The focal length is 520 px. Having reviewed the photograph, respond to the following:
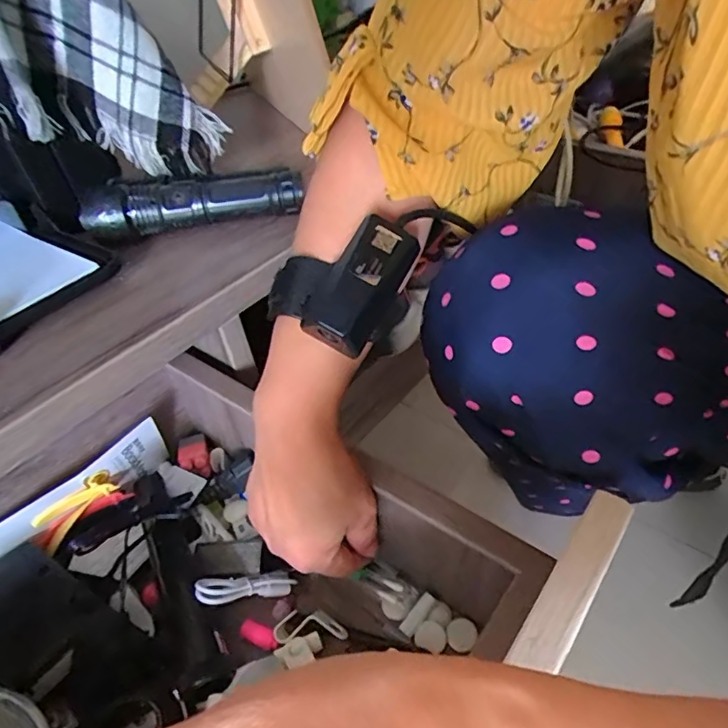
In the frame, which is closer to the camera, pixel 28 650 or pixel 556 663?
pixel 556 663

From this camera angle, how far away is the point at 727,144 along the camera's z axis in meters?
0.17

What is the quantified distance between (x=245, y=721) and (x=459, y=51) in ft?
0.86

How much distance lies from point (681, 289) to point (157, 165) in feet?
1.32

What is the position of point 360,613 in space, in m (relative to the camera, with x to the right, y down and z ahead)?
(-0.003, 0.175, 0.359)

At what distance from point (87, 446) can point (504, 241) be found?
343 millimetres

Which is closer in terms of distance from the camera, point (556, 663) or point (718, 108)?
point (718, 108)

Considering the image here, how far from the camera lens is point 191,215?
0.43m

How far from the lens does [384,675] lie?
4.93 inches

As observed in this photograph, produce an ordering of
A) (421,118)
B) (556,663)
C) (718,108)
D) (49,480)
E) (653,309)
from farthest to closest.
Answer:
1. (49,480)
2. (421,118)
3. (653,309)
4. (556,663)
5. (718,108)

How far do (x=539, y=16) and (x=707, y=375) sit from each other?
0.18 metres

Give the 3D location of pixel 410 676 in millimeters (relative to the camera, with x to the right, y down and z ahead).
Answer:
(12, 78, 127)

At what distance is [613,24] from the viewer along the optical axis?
0.26 meters

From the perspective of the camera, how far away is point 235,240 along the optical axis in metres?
0.43

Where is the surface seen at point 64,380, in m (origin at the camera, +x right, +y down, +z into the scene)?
(-0.173, 0.010, 0.311)

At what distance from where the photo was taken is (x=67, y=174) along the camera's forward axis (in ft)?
1.42

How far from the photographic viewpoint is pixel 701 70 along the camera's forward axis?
16.1 cm

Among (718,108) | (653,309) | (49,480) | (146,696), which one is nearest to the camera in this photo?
(718,108)

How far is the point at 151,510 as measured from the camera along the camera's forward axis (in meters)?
0.38

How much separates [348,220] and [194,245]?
0.590ft

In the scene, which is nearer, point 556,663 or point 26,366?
point 556,663

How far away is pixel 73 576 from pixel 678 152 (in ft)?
1.44

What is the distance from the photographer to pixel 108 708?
1.016 ft
